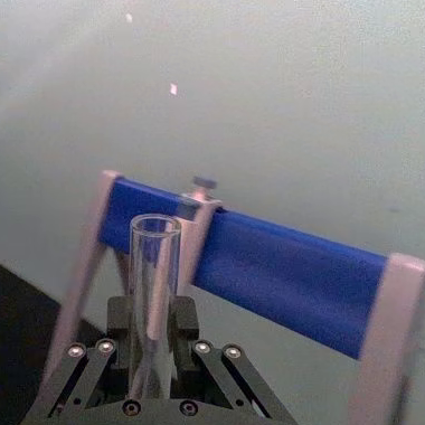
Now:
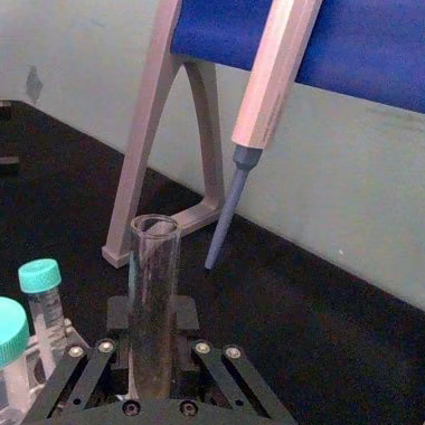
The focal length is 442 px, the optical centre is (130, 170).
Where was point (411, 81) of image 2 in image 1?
[270, 295]
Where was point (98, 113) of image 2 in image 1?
[36, 261]
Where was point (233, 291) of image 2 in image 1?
out of view
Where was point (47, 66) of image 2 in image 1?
out of view
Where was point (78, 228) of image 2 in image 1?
[12, 389]
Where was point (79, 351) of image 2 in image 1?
on the gripper
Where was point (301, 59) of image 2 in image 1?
[196, 266]
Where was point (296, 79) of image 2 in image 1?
[194, 280]
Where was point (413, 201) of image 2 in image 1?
[298, 366]
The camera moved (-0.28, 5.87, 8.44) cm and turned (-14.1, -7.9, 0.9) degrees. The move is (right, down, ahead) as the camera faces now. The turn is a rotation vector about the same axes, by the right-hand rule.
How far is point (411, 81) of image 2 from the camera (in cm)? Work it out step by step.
Match in image 1: (270, 295)
Lens distortion: small
Without the rotation = (270, 295) rotated by (14.1, 7.9, -0.9) degrees = (335, 184)
Parallax in y = 184 - 81 = 103 px
Pixels from centre = 184 - 170 = 14 px
Depth = (focal length × move down - pixels from centre × move ahead) / parallax = (442 × 5.87 - 14 × 8.44) / 103 = (2594.54 - 118.16) / 103 = 2476.38 / 103 = 24.0 cm
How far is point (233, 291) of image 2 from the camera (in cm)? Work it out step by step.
Match in image 1: out of view, so can't triangulate
Estimated depth ≈ 40.5 cm
